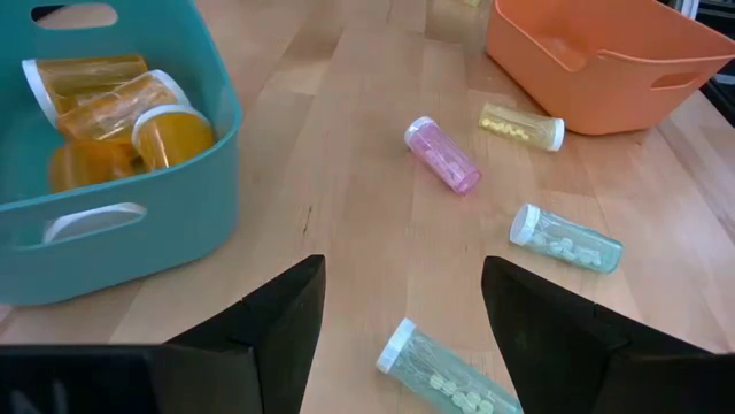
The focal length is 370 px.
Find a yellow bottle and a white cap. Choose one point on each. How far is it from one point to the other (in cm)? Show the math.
Yellow bottle: at (172, 131), depth ≈ 22.5 cm
White cap: at (396, 343), depth ≈ 17.6 cm
Offset in the image plane ≈ 17.3 cm
Depth offset = 22.5 − 17.6 = 4.9 cm
Distance = √(offset in the image plane² + depth offset²) = √(17.3² + 4.9²) = 18.0 cm
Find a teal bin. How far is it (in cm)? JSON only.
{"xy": [57, 270], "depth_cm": 16.2}
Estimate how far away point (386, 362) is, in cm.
17.5
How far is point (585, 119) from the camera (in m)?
0.33
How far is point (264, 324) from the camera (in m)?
0.07
